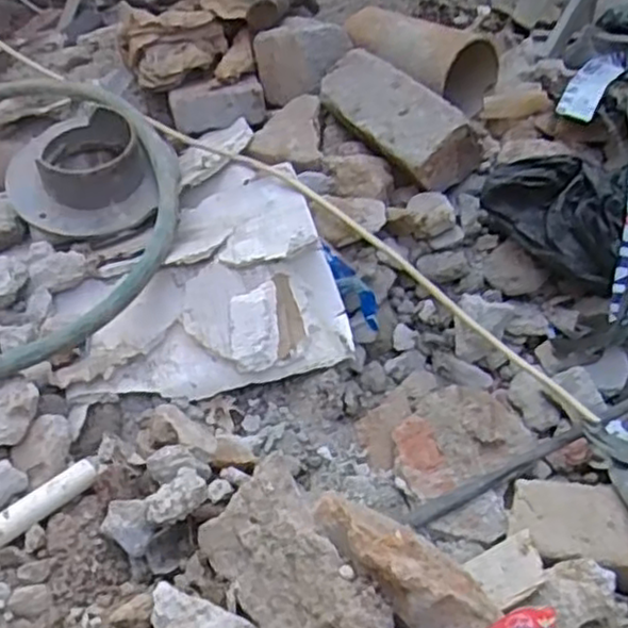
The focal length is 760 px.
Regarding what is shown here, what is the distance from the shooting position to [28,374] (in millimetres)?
652

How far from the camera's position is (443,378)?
713 mm

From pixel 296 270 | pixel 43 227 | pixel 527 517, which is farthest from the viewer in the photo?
pixel 43 227

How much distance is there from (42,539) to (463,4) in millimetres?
962

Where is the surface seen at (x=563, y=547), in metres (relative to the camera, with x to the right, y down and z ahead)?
(0.184, 0.173, 0.556)

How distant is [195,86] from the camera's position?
3.045 ft

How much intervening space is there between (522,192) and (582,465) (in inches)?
10.06

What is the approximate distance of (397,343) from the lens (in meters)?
0.731

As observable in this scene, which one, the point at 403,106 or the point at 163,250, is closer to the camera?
the point at 163,250

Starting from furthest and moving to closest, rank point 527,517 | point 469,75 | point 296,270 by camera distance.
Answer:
point 469,75 > point 296,270 > point 527,517

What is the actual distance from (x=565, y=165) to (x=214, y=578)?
0.486m

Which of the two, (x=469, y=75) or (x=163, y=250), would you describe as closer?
(x=163, y=250)

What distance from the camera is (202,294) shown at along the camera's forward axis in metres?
0.692

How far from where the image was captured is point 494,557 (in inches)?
22.02

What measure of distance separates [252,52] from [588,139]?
40.8cm

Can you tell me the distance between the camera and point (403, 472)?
2.114 ft

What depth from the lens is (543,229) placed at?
72.1 centimetres

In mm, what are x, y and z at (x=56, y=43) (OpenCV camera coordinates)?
(-384, -404, 1158)

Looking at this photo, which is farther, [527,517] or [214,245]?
[214,245]

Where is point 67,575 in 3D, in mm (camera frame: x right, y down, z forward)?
(-188, 199, 573)

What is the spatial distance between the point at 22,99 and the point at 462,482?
706 mm

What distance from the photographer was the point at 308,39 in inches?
34.67

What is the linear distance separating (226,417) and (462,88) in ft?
1.555
